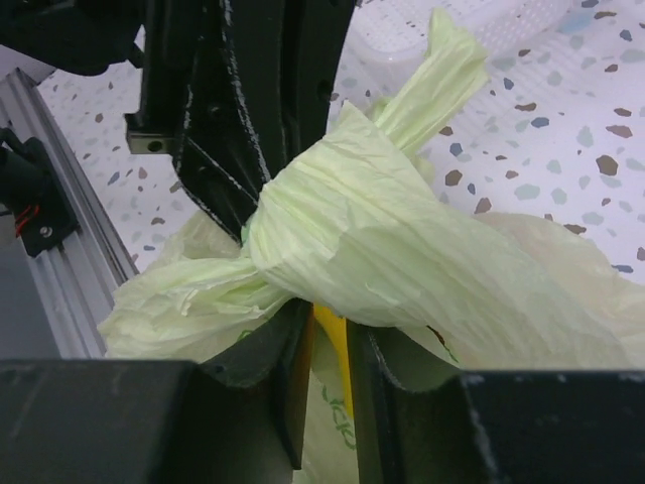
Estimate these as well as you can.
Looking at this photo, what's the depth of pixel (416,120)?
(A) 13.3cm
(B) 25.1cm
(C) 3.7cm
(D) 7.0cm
A
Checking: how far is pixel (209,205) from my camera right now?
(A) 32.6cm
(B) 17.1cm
B
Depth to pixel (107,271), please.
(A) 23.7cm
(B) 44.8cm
B
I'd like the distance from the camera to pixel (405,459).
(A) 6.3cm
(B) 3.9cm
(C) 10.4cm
A
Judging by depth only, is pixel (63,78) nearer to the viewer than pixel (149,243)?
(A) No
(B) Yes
A
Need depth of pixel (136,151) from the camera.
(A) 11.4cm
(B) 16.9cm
B
